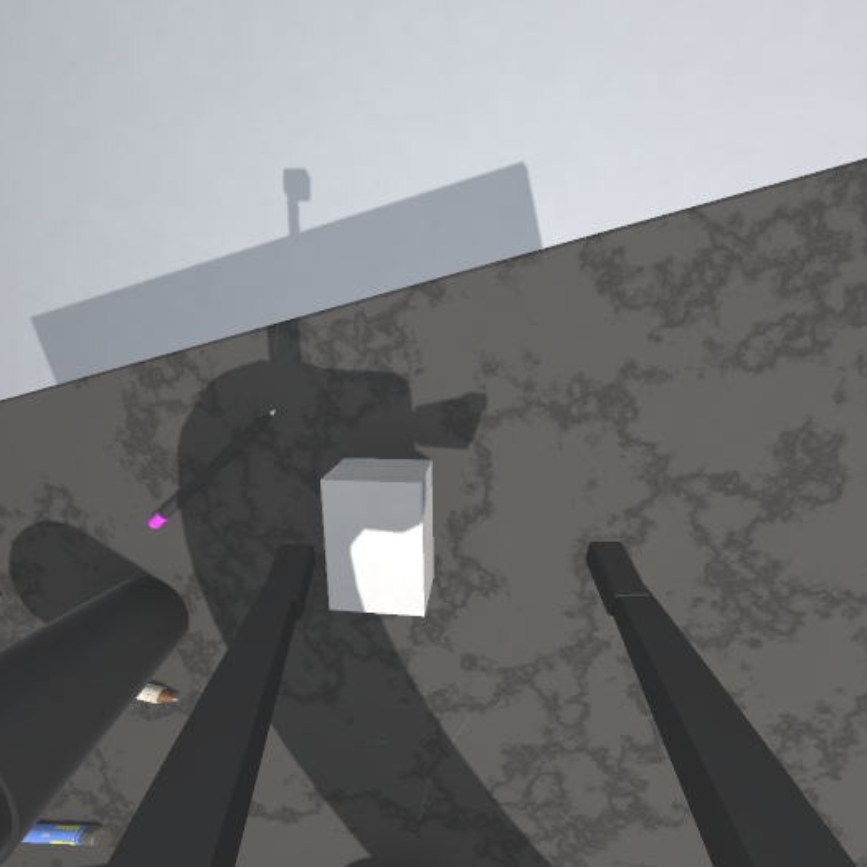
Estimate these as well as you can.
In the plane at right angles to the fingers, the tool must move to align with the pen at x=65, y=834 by 27.5 centimetres to the left and 33.2 centimetres down.
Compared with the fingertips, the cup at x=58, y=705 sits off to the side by 16.7 centimetres to the left.
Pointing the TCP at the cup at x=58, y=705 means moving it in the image down.
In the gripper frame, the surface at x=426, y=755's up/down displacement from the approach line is 22.8 centimetres down.
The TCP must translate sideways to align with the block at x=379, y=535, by 2.9 centimetres to the left.
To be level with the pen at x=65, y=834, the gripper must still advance 3.8 centimetres.
